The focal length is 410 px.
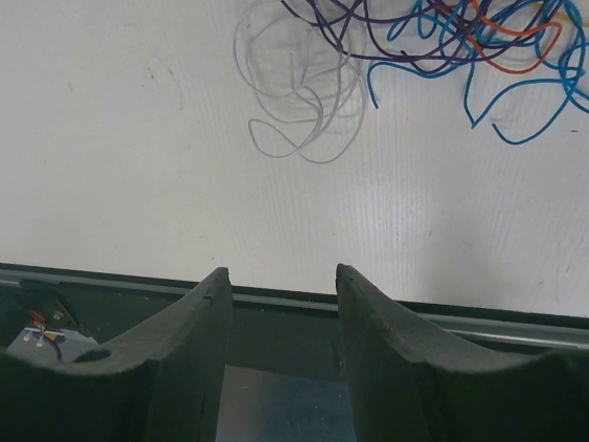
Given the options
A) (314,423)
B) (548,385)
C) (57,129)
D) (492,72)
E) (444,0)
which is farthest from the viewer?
(314,423)

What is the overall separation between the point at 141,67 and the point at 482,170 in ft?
0.841

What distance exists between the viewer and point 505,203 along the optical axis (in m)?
0.305

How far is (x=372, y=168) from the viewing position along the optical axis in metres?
0.308

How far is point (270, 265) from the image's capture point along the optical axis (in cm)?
40.8

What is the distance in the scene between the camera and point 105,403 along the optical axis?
0.157 feet

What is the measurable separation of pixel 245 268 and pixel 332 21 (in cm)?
25.3

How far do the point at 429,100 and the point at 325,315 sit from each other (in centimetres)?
25.6

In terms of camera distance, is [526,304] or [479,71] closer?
[479,71]

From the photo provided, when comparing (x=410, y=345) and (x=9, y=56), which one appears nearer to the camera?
(x=410, y=345)

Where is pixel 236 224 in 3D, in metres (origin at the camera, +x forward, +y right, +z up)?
(0.380, -0.054, -0.003)

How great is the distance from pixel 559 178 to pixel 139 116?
31.4cm

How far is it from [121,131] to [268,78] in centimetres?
14.1

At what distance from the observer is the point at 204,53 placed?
0.278 metres

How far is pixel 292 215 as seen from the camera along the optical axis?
14.07 inches

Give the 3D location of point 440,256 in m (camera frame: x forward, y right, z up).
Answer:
(0.353, 0.125, -0.030)

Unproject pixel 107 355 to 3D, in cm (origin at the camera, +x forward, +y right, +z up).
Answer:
(7.2, -3.4, -2.4)

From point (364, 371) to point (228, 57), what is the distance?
237 millimetres

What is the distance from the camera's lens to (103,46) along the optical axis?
0.291 metres

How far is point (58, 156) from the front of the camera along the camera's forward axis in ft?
1.224

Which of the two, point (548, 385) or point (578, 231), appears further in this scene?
point (578, 231)

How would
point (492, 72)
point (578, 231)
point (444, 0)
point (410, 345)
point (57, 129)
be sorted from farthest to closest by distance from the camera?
point (57, 129) → point (578, 231) → point (492, 72) → point (444, 0) → point (410, 345)

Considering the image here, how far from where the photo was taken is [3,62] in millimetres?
319
